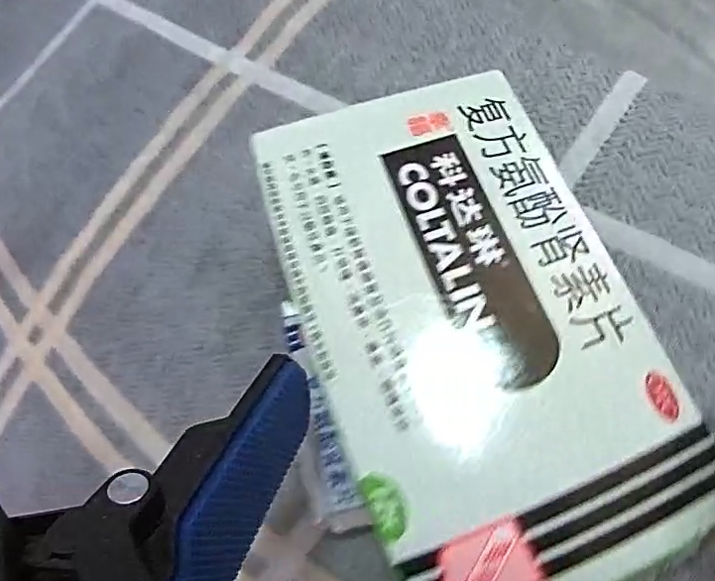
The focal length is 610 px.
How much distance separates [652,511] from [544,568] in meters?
0.024

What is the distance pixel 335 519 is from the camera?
14.2 cm

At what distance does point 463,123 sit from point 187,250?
97mm

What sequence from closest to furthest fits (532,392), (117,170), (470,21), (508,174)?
1. (532,392)
2. (508,174)
3. (470,21)
4. (117,170)

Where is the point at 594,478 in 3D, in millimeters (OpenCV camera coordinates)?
(44, 38, 110)

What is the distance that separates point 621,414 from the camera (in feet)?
0.373

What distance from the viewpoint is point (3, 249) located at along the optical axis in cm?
22.5

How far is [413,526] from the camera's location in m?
0.113

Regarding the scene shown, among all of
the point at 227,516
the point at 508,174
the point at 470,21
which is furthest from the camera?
the point at 470,21

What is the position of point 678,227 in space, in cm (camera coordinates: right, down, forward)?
(8.2, -1.5, 14.0)

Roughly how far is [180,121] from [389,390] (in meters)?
0.139

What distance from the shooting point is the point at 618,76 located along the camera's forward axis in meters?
0.160

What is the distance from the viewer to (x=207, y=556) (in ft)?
0.269

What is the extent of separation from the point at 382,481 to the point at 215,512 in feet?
0.133

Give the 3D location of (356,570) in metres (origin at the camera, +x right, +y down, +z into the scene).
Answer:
(-0.004, 0.070, 0.143)

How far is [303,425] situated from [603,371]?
0.062 m

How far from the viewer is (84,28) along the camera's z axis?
0.257 metres

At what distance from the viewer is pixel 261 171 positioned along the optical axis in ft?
0.486

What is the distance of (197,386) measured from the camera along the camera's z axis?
0.175 m

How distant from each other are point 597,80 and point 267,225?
0.108 m

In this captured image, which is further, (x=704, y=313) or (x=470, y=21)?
(x=470, y=21)

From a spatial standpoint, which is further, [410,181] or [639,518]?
[410,181]
